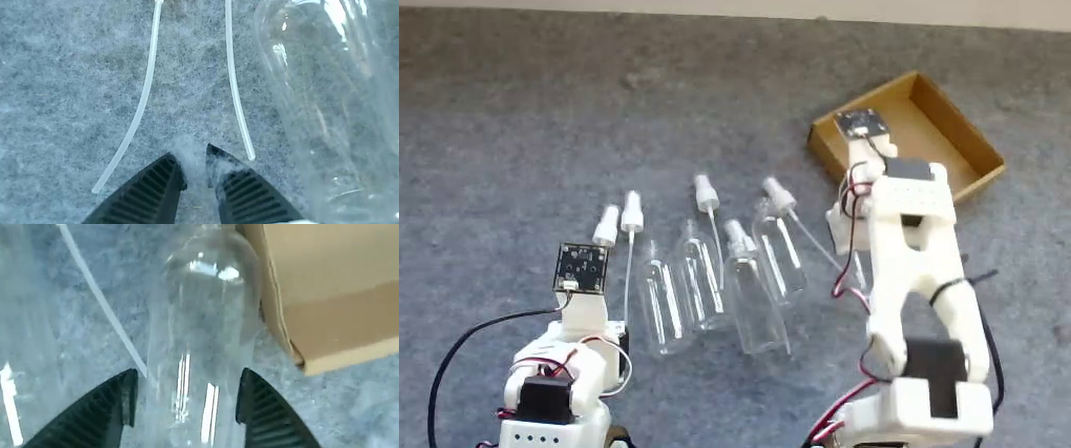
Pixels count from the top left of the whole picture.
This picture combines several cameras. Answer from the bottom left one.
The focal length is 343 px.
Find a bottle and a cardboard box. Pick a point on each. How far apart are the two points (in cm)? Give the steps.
Bottle: pixel (204, 324), depth ≈ 15.8 cm
Cardboard box: pixel (316, 225), depth ≈ 14.4 cm
Difference across the image ≈ 6.2 cm
Depth difference = 15.8 − 14.4 = 1.4 cm
Total distance = √(difference across the image² + depth difference²) = √(6.2² + 1.4²) = 6.4 cm
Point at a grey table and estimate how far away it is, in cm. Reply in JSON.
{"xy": [369, 439], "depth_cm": 17.5}
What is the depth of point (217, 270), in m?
0.150
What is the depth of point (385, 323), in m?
0.127
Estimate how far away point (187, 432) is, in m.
0.175
